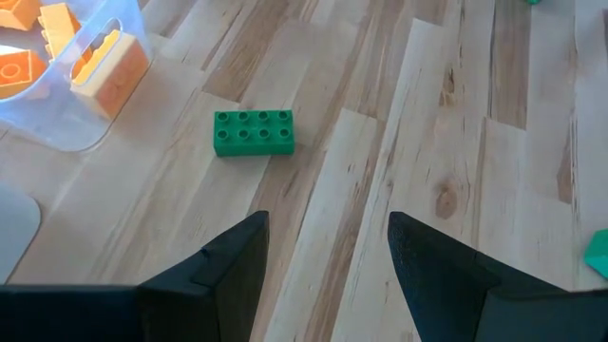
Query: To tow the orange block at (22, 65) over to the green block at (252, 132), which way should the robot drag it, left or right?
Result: right
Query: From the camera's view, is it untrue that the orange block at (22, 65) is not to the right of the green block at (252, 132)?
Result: no
